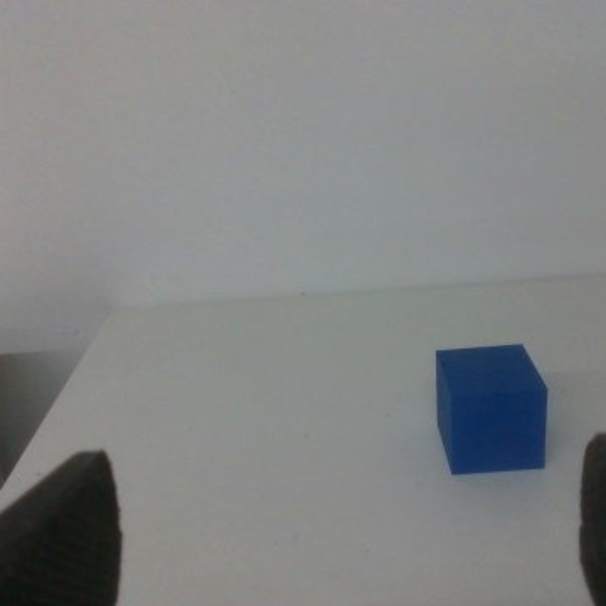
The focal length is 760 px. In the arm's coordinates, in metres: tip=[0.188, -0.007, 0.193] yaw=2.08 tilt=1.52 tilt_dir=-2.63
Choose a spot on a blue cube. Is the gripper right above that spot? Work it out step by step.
Blue cube: pixel (490, 409)
Spot straight below the gripper: below the picture
Gap right in the picture ≈ 0.073 m
Gap up in the picture ≈ 0.251 m
Picture right, in the arm's axes = (cos(yaw), sin(yaw)) = (cos(2.08), sin(2.08)) = (-0.487, 0.873)
Picture up, in the arm's axes = (-sin(yaw), cos(yaw)) = (-0.873, -0.487)
Move = gap right × picture right + gap up × picture up = 0.073 × (-0.487, 0.873) + 0.251 × (-0.873, -0.487) = (-0.255, -0.059) m
Target = tip + move = (0.188, -0.007) + (-0.255, -0.059) = (-0.067, -0.066) m
Length of the move = √((-0.255)² + (-0.059)²) = 0.262 m
Lined up (within 0.02 m)? 0.262 ≥ 0.02, so no
